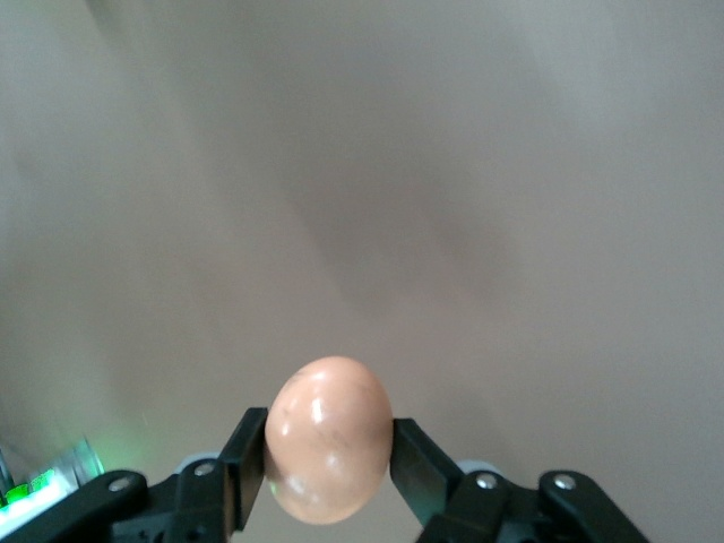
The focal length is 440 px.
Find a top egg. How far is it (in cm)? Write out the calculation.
Position in the image: (328, 432)
Endpoints: (266, 440), (391, 440)
Size in the image = 391 - 266 = 125 px
True size ~ 4.1 cm
Depth = focal length * true size / size in the image = 440 * 4.1 / 125 = 14.4 cm
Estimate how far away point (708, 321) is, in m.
0.196
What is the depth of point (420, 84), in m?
0.256
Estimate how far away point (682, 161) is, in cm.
19.5
